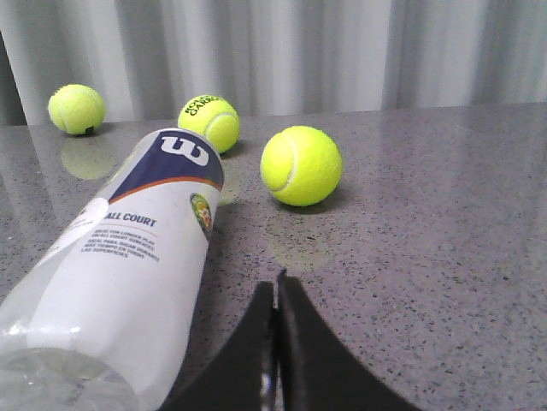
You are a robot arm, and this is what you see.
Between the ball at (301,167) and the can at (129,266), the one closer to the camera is the can.
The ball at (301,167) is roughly 6.4 cm across.
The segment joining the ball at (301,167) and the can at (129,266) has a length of 17.2 cm.
